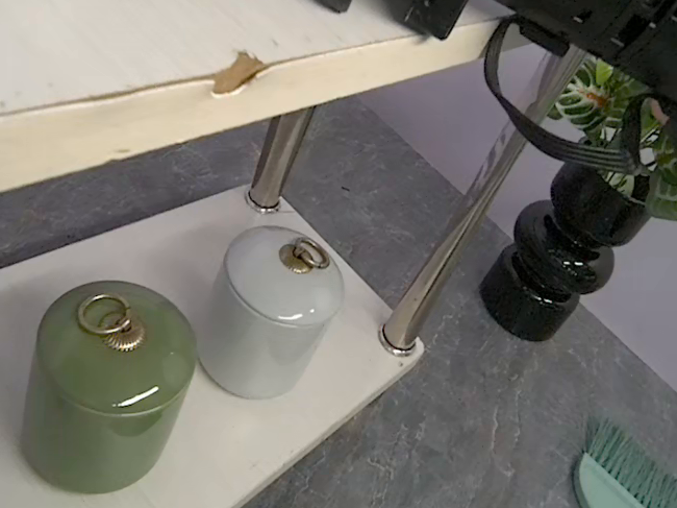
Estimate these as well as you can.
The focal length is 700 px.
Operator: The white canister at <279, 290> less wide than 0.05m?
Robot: No
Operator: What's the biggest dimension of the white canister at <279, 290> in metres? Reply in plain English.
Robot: Taking its longest dimension, the white canister at <279, 290> measures about 0.099m.
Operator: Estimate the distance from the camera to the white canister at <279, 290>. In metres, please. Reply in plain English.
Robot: From where the picture was taken, the white canister at <279, 290> is about 0.397m away.
